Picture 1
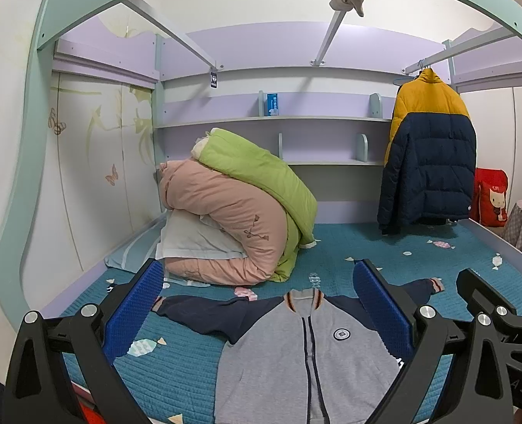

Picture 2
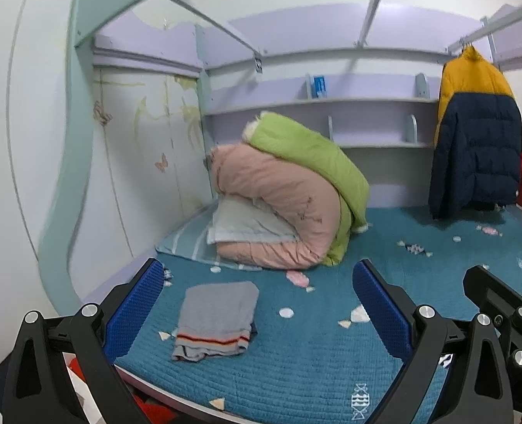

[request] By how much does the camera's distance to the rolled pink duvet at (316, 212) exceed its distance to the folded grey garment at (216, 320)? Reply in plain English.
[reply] That's about 20.4 centimetres.
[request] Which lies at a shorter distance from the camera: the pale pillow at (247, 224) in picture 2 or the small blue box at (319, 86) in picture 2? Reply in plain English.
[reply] the pale pillow
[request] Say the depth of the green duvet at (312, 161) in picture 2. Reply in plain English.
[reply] About 86.6 centimetres from the camera.
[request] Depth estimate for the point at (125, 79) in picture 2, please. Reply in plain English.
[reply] Its depth is about 74.7 centimetres.
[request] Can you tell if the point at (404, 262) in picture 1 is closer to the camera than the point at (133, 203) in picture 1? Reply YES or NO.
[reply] YES
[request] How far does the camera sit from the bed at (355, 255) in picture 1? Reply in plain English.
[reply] Its depth is about 104.0 centimetres.
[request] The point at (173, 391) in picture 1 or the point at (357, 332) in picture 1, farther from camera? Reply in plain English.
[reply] The point at (357, 332) in picture 1, it's more distant.
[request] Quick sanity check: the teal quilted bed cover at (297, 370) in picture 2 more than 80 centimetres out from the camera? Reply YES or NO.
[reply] NO
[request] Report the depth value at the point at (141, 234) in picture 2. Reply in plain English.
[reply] Estimated at 92.0 centimetres.
